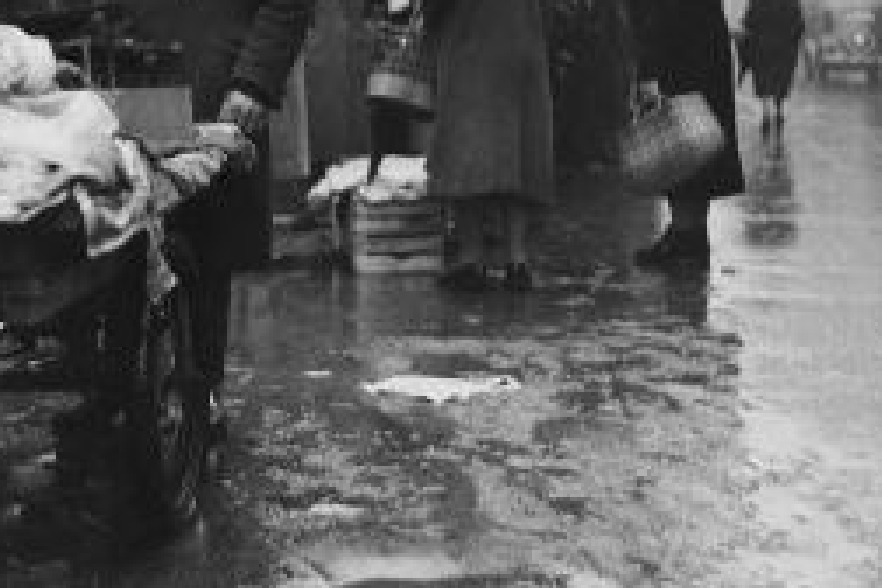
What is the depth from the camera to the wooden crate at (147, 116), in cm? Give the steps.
Opposite edges: (101, 95), (191, 92)
Real size parallel to the image plane ≈ 21.0 cm
Apparent size = √((191 - 101)² + (95 - 92)²) = 90 px
Focal length ≈ 1960 px
Depth = focal length × real size / apparent size = 1960 × 21.0 / 90 = 457.3 cm
